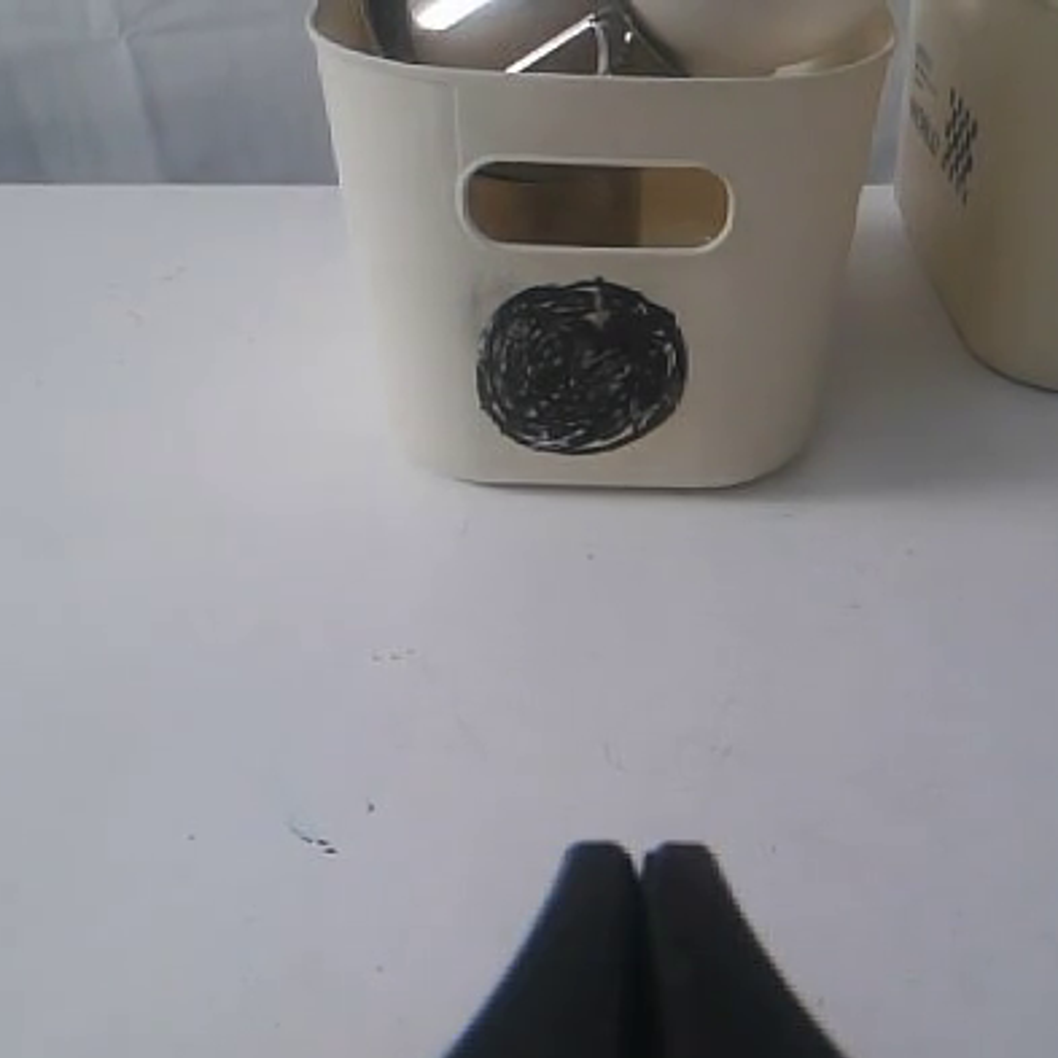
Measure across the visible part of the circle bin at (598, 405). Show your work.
True span ≈ 15.1 cm
Opposite edges: (350, 241), (845, 249)
Span in the image = √((845 - 350)² + (249 - 241)²) = 495 px
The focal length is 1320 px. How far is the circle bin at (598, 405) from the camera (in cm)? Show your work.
Distance = focal length · true span / span in the image = 1320 · 15.1 / 495 = 40.3 cm
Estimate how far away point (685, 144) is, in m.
0.357
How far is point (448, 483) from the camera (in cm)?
46.3
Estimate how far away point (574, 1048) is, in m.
0.082
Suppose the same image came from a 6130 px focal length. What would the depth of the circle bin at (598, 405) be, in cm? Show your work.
Distance = focal length · true span / span in the image = 6130 · 15.1 / 495 = 187.0 cm
